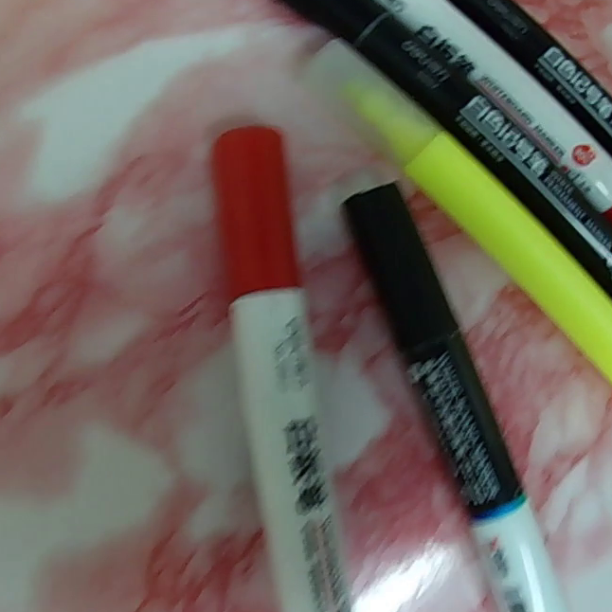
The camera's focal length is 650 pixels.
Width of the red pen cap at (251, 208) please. 17mm or so.
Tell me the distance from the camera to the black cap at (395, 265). Somewhere near 145mm.
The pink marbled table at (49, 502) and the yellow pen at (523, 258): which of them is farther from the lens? The yellow pen is more distant.
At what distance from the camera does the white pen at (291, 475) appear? About 130mm from the camera.
